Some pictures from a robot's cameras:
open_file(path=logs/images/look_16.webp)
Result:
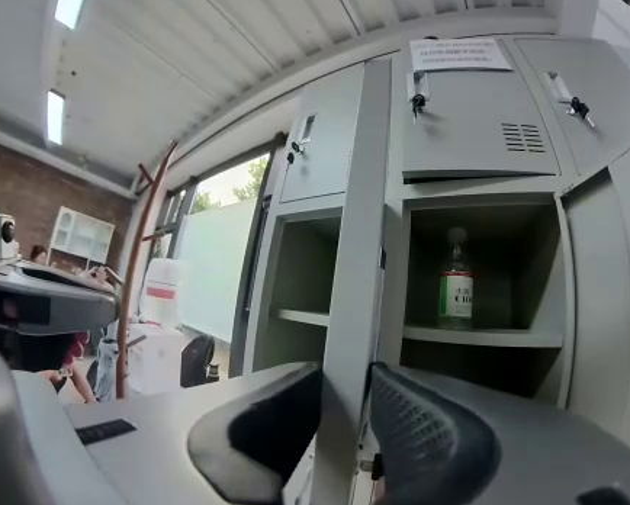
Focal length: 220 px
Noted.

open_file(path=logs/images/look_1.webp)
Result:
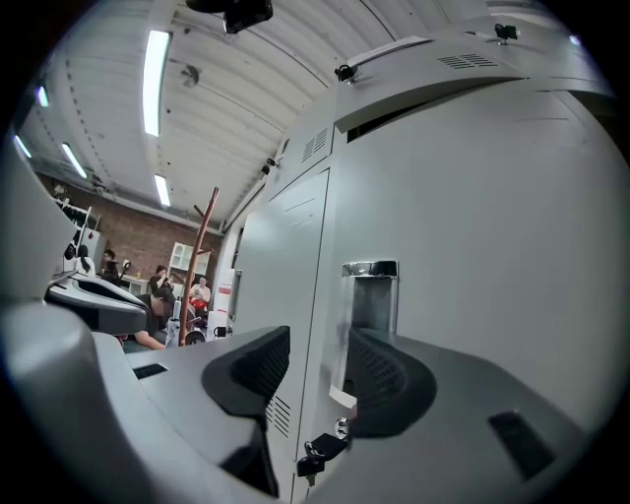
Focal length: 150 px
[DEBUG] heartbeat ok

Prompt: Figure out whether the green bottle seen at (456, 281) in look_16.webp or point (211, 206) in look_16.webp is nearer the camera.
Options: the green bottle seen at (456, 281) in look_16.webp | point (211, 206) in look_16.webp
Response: the green bottle seen at (456, 281) in look_16.webp

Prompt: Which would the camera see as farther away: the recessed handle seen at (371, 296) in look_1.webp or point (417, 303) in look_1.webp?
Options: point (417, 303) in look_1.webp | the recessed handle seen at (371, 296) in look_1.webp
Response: the recessed handle seen at (371, 296) in look_1.webp

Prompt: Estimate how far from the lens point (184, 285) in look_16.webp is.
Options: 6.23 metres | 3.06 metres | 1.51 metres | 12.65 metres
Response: 1.51 metres

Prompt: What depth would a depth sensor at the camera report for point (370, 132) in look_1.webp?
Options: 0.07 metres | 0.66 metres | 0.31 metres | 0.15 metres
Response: 0.15 metres

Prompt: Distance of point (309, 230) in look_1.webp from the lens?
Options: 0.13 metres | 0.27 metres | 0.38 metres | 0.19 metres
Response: 0.19 metres

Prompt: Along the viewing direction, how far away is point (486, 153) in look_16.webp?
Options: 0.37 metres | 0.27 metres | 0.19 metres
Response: 0.27 metres

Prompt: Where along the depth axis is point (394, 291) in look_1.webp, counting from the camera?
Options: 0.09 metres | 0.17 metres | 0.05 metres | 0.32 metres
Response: 0.09 metres

